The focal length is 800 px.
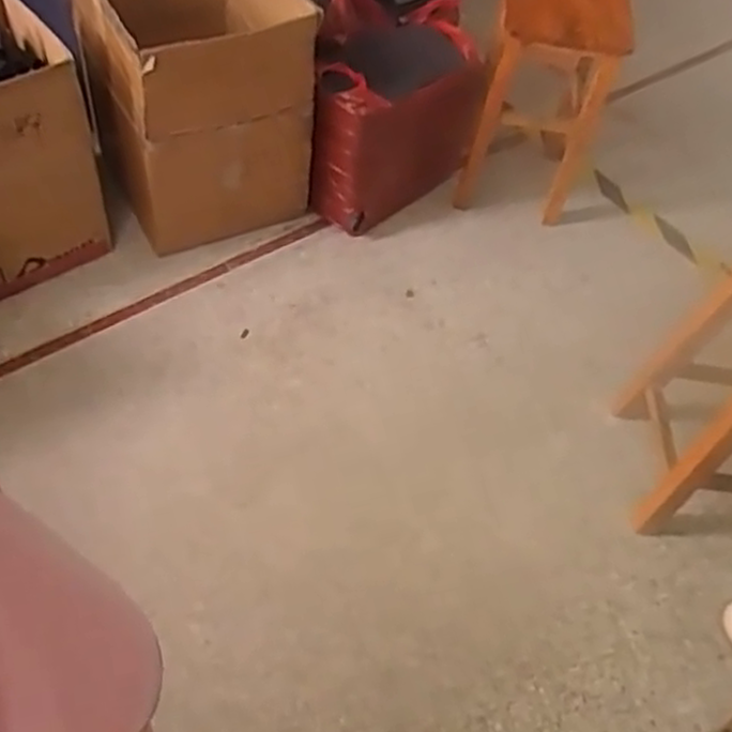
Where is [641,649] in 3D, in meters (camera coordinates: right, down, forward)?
(0.429, 0.445, 1.291)

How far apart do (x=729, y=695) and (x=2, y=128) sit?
1.529m

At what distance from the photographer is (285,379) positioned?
158.5 centimetres

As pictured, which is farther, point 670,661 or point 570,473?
point 570,473

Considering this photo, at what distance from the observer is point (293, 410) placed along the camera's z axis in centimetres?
155.2

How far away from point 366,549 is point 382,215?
0.850m

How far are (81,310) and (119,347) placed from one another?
14.9 centimetres

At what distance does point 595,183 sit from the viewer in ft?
6.626

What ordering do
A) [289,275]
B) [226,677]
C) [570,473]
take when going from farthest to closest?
[289,275] → [570,473] → [226,677]

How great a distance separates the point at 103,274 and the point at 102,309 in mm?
96

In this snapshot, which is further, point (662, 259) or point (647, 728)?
point (662, 259)

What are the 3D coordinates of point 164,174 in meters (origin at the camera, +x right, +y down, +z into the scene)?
(-0.420, -0.397, 1.640)

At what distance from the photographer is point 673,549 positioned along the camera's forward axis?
1.424m

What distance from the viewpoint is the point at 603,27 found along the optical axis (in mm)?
1583

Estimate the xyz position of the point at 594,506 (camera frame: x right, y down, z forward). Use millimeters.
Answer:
(412, 256, 1492)

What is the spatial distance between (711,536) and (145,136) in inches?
49.99

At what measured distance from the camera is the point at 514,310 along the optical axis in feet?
5.796

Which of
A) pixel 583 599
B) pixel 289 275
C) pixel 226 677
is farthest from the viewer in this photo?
pixel 289 275

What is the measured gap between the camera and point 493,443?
1.578m

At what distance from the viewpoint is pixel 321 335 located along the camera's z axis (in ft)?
5.402

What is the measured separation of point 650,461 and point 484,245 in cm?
62.8

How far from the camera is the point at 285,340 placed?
162.5 centimetres

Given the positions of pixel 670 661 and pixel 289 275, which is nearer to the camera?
pixel 670 661
